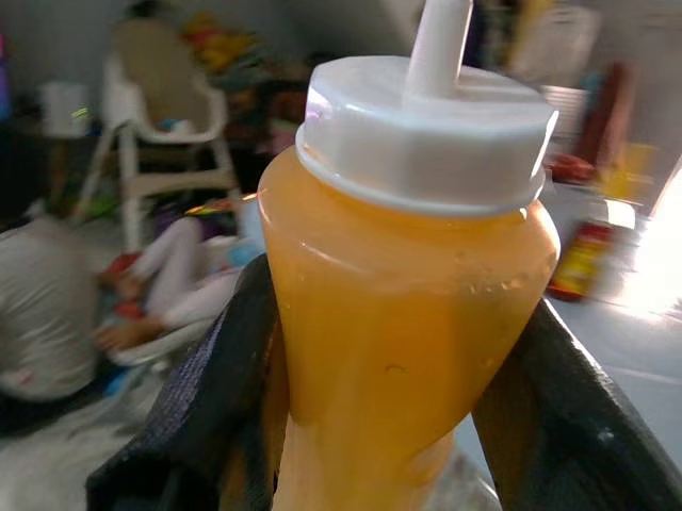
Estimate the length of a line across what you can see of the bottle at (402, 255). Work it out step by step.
Physical size ≈ 4.2 cm
Edge pixels: (269, 256), (558, 254)
Apparent size = √((558 - 269)² + (256 - 254)²) = 289 px
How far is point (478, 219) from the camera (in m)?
0.057
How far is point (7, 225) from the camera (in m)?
0.878
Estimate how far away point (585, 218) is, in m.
0.423
